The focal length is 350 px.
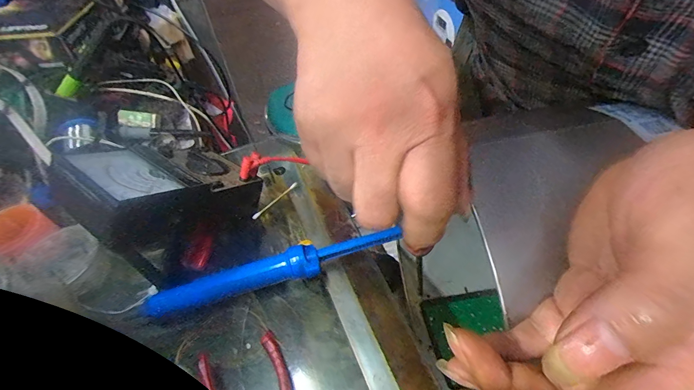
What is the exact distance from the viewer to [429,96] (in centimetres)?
16.1

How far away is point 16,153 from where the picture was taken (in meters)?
0.475

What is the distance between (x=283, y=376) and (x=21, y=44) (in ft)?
2.027

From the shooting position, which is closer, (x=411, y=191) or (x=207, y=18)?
(x=411, y=191)

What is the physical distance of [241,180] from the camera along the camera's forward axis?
0.393 m

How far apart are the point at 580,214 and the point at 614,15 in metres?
0.108

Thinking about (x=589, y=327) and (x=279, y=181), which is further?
(x=279, y=181)

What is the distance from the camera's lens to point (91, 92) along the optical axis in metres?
0.579

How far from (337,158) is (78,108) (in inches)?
22.28

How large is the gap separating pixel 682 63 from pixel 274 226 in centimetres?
36.8

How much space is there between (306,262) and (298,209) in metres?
0.103

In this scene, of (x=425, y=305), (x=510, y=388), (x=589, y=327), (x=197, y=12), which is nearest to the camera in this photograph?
(x=589, y=327)

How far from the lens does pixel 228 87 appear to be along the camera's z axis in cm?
99.6

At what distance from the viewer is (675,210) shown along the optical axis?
0.357 ft

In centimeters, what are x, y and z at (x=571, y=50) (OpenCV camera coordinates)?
(14.7, -9.4, 22.8)

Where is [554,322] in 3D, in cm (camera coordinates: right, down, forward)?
(10.2, 6.3, 17.1)

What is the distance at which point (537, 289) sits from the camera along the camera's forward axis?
7.45 inches

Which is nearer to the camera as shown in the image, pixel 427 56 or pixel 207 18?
pixel 427 56

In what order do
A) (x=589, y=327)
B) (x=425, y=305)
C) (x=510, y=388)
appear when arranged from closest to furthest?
(x=589, y=327), (x=510, y=388), (x=425, y=305)

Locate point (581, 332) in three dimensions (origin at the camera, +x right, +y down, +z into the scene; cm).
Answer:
(7.3, 4.3, 10.8)

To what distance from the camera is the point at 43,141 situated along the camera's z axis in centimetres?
50.6

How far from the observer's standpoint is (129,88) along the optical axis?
0.650 meters

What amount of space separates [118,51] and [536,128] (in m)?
0.746
